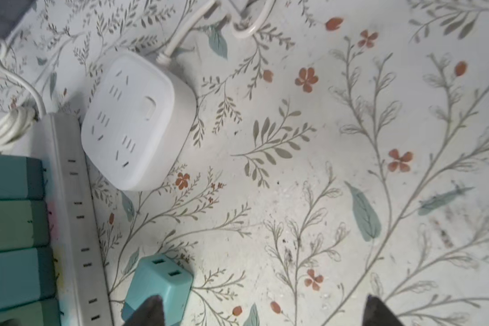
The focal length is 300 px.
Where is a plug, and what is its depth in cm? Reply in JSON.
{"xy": [158, 279], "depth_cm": 21.9}
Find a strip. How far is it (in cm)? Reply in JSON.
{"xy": [76, 205], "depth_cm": 28.8}
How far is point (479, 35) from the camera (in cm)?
16.7
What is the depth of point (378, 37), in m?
0.192
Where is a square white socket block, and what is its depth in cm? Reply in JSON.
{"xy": [137, 121], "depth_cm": 24.7}
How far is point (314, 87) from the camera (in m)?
0.209
